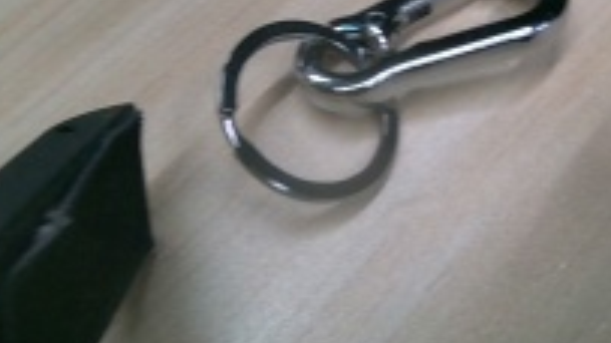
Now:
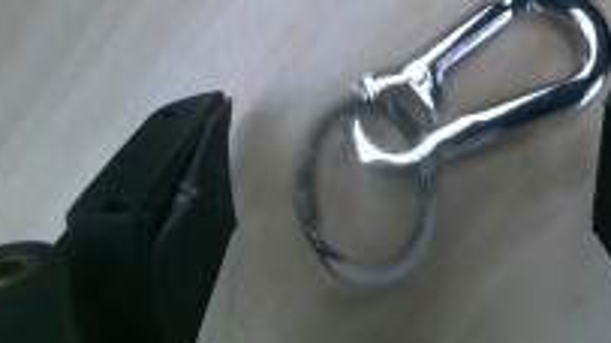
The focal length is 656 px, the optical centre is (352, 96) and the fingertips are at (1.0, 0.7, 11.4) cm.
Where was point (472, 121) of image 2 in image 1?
[425, 56]
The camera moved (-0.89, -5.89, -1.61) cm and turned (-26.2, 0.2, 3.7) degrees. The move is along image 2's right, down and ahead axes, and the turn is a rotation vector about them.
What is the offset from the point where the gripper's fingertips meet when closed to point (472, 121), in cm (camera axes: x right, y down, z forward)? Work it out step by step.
Same point in image 1: (425, 56)
Lens distortion: small
Corrected for the turn = (425, 56) rotated by (26.2, -0.2, -3.7) degrees = (419, -283)
Parallax in y = -283 − 121 = -404 px
Pixels from centre = -283 − 96 = -379 px
Depth = (focal length × move down − pixels from centre × move ahead) ÷ parallax = (656 × (-5.89) − (-379) × (-1.61)) ÷ (-404) = (-3863.84 − 610.19) ÷ (-404) = -4474.03 ÷ (-404) = 11.1 cm
Right of the camera = (x − centre x) × depth ÷ focal length = (472 − 352) × 11.1 ÷ 656 = 2.0 cm
Down from the camera = (y − centre y) × depth ÷ focal length = (121 − 96) × 11.1 ÷ 656 = 0.4 cm
From the fingertips = (right, down, depth) − fingertips = (2.0, 0.4, 11.1) − (1.0, 0.7, 11.4) = (1.0, -0.3, -0.3) cm
Between the fingers? yes
